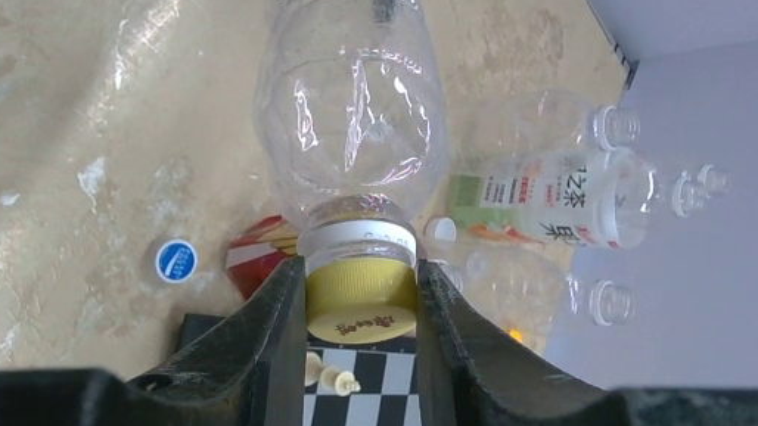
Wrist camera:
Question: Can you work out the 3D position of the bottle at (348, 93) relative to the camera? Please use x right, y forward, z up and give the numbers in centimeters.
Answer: [-0.5, 15.8, 3.0]

